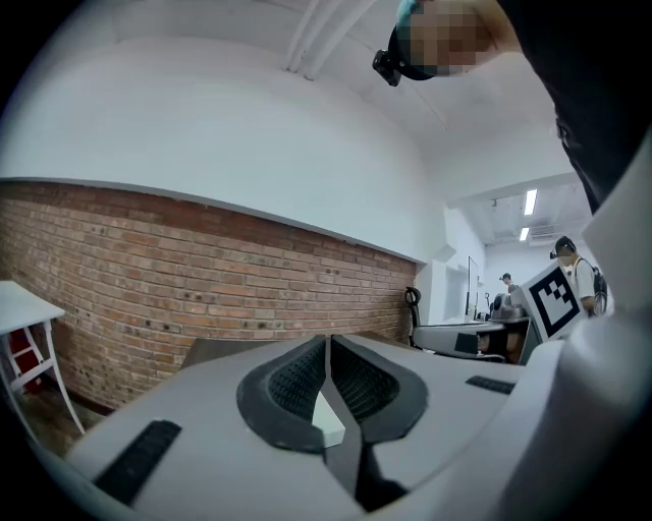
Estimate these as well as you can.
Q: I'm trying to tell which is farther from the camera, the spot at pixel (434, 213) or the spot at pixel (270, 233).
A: spot at pixel (434, 213)
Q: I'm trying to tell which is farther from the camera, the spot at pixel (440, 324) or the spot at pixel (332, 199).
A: spot at pixel (440, 324)
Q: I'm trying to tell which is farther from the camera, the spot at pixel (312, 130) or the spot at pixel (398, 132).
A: spot at pixel (398, 132)
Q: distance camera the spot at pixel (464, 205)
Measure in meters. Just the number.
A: 1.39
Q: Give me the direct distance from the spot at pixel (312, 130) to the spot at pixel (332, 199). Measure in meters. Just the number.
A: 0.53
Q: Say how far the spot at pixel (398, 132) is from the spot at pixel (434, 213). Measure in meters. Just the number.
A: 1.11
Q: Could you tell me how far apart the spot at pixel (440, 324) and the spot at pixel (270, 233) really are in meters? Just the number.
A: 1.97
